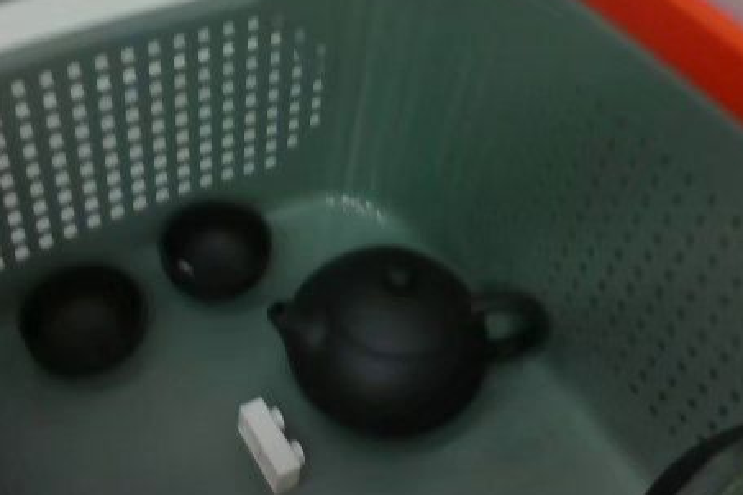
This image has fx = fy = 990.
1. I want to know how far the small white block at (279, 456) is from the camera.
37.9 cm
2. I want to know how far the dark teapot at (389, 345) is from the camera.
38.7 cm
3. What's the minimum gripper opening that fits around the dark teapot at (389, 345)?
7.7 cm
